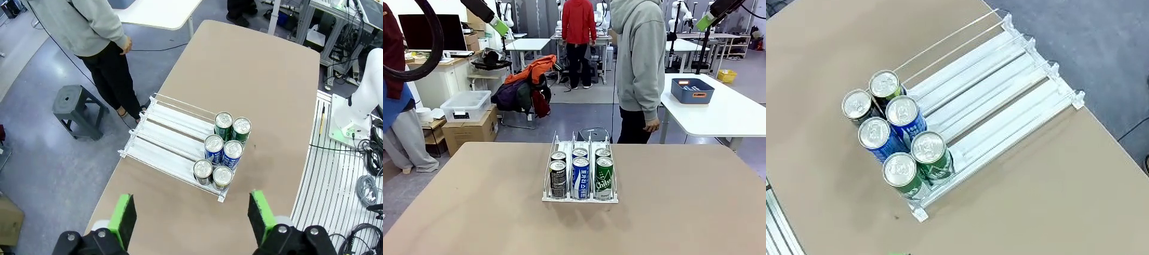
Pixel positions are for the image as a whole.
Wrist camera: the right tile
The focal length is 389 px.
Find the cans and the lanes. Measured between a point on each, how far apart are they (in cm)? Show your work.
Cans: at (896, 142), depth ≈ 60.3 cm
Lanes: at (992, 83), depth ≈ 74.7 cm
Gap in the image plane ≈ 19.0 cm
Depth gap = 74.7 - 60.3 = 14.4 cm
Distance = √(gap in the image plane² + depth gap²) = √(19.0² + 14.4²) = 23.8 cm
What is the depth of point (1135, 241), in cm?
66.7
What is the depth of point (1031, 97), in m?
0.739
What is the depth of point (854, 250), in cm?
65.1
